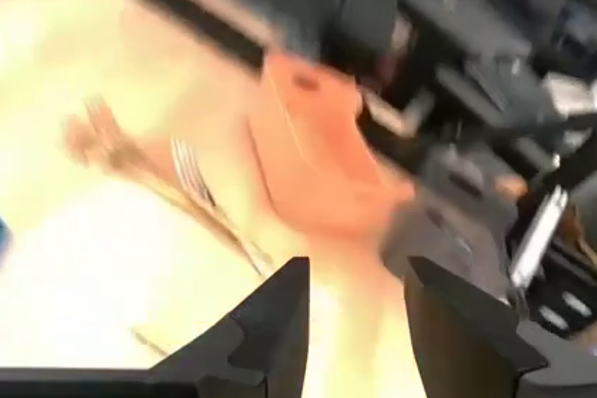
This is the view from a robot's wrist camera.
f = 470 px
### How far should I advance the hand so its fingertips are level with the orange container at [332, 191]?
roughly 32.0 centimeters

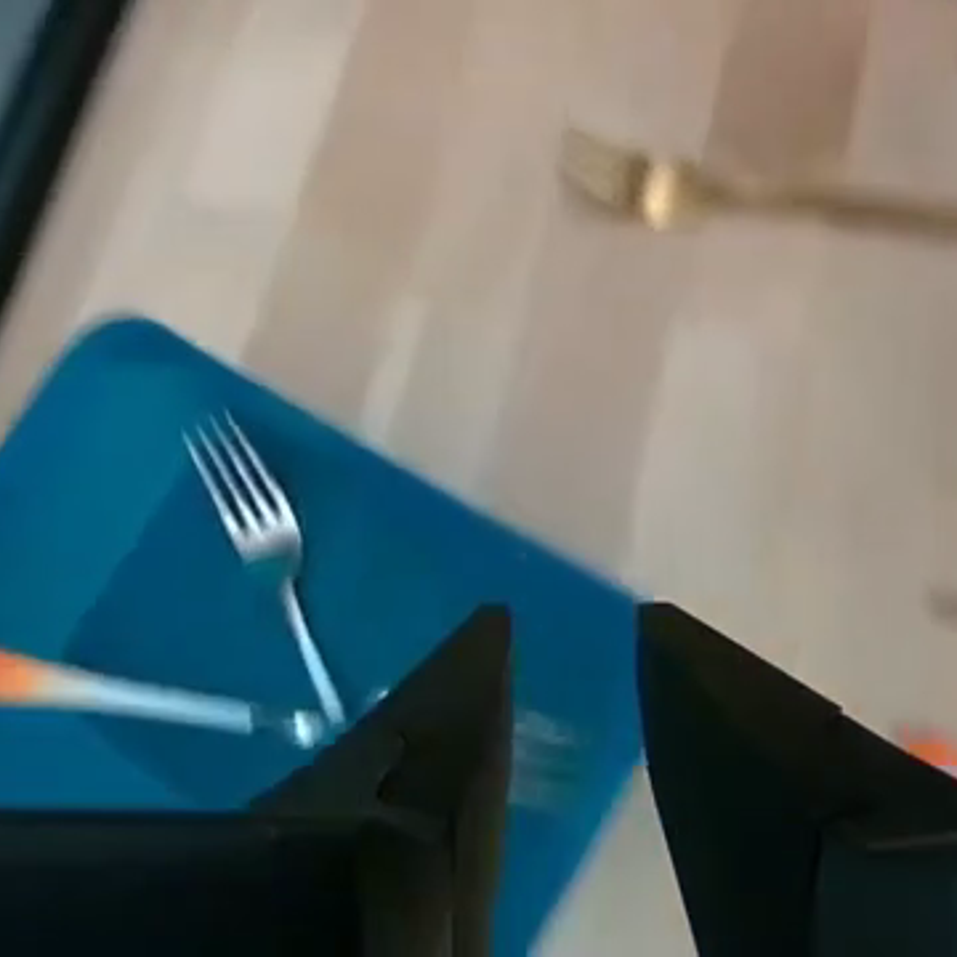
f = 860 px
### How far should I advance the hand so its fingertips are level with the fork at [251, 501]?
roughly 16.7 centimeters

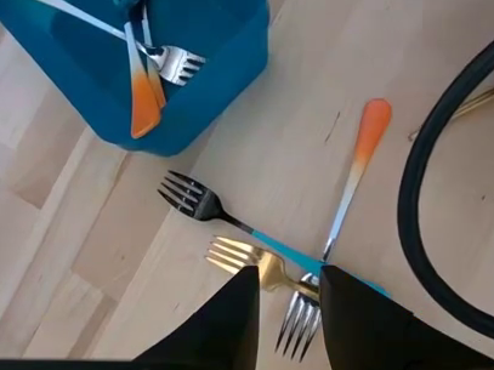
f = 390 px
### How far should I advance the hand so its fingertips are level with the gold fork?
roughly 14.1 centimeters

